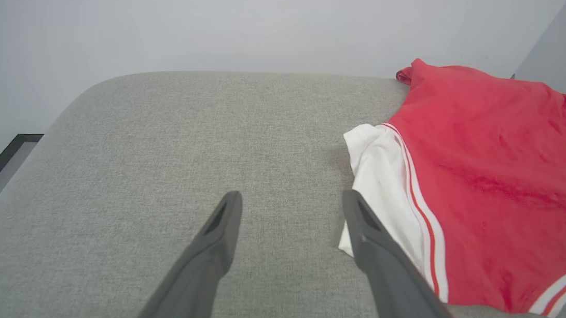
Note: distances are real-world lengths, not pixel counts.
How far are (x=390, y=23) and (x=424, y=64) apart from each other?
0.745ft

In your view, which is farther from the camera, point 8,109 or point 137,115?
point 8,109

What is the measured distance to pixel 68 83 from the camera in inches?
25.74

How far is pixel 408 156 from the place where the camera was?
0.233 metres

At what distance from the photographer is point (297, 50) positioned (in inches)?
22.80

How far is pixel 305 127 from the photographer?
30.2 cm

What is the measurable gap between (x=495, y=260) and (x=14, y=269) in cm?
38.7

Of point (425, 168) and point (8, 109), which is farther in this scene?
point (8, 109)

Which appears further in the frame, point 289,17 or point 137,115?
point 289,17

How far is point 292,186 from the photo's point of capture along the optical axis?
0.246 metres

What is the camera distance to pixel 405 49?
1.876 ft

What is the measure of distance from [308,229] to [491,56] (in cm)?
67.7

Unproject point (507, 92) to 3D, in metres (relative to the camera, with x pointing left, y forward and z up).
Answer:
(-0.298, 0.315, 0.088)

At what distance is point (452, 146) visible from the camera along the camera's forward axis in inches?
10.20

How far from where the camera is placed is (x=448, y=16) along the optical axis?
511 mm

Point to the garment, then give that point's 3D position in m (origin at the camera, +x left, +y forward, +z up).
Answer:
(510, 183), at (-0.216, 0.228, -0.024)

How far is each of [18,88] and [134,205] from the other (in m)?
0.739

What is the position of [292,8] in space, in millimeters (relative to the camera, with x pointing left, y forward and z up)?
(-18, 512, 307)
